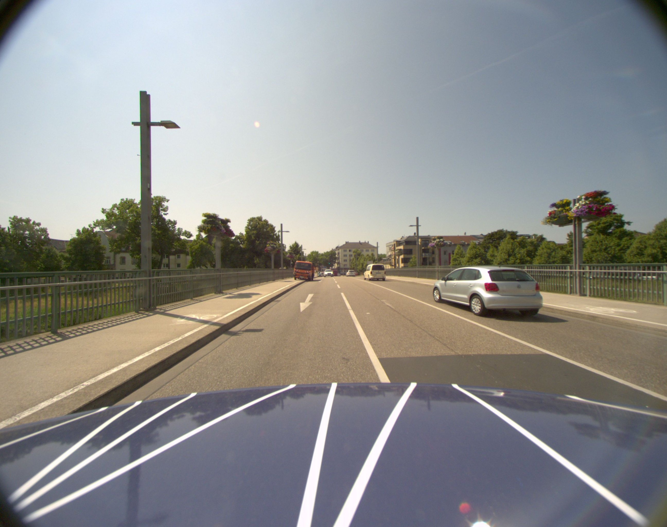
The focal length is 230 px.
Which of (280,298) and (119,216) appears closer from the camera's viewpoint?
(280,298)

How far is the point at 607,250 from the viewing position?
43.8m

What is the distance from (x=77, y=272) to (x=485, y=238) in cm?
10014

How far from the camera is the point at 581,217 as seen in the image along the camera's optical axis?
8.92m

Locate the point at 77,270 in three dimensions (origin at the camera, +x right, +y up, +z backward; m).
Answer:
(-57.01, -0.90, -51.79)

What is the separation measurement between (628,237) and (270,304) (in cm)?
7683

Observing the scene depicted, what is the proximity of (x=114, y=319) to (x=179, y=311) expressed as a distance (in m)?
1.87

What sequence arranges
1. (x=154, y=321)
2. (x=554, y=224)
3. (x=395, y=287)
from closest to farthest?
(x=154, y=321) < (x=554, y=224) < (x=395, y=287)

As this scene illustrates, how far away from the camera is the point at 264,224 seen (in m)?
57.3

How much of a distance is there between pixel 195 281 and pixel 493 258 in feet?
207

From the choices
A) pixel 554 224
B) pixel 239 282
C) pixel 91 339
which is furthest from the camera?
pixel 239 282

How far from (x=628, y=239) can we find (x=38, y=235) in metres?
130

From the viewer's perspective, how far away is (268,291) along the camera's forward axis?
1437cm

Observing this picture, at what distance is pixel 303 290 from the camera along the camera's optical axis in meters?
16.2

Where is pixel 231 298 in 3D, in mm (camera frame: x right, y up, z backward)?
(-5060, -1571, -11450)

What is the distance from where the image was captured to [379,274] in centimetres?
2354

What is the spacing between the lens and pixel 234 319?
22.7 ft

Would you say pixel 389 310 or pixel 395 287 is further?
pixel 395 287

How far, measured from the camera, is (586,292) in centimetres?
926

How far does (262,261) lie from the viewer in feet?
178

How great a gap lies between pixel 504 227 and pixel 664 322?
67.1 m

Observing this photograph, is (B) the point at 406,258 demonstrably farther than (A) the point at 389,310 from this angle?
Yes

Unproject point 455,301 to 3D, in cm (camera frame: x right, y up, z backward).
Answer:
(406, -117, -786)
